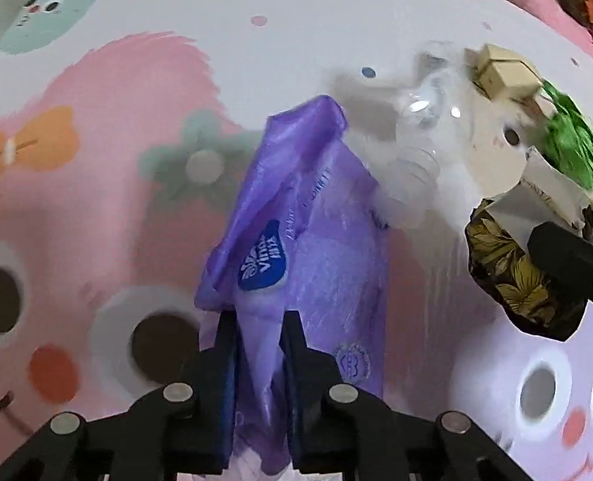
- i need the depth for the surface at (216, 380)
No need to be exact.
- 8 cm
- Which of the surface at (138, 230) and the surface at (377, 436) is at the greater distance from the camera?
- The surface at (138, 230)
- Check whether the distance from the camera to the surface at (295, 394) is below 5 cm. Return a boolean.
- False
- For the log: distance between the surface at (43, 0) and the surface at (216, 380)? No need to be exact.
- 36 cm
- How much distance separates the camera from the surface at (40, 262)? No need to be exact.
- 17 cm
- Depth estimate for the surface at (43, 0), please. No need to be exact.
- 22 cm
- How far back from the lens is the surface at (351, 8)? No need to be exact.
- 26 cm
